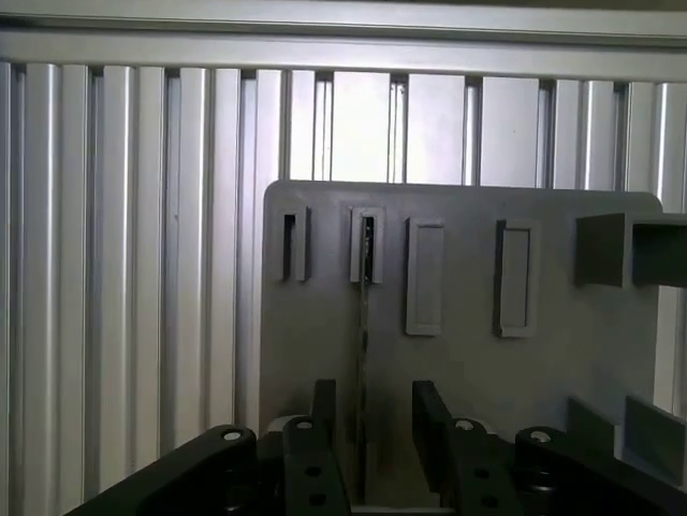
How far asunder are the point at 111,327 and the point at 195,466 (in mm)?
166

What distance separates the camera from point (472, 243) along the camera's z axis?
0.216 m

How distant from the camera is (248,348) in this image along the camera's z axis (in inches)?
8.91

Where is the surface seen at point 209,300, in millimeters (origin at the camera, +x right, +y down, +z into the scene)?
(-71, 20, 224)

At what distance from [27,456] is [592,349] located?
30.4cm

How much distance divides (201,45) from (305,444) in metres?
0.210

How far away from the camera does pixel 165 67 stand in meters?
0.221

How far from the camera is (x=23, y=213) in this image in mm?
223

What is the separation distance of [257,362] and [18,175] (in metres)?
0.161

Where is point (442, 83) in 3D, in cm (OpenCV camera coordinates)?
(5.3, -9.5, 22.2)

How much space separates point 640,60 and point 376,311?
0.638 feet

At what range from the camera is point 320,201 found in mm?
215

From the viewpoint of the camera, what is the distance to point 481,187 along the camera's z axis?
0.710 feet

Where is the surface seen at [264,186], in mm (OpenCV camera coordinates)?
(-41, -40, 223)

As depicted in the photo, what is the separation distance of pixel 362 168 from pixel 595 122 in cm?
12.8

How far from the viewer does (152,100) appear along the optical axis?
221 millimetres

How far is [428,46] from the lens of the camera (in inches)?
8.73

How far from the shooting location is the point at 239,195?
8.83 inches
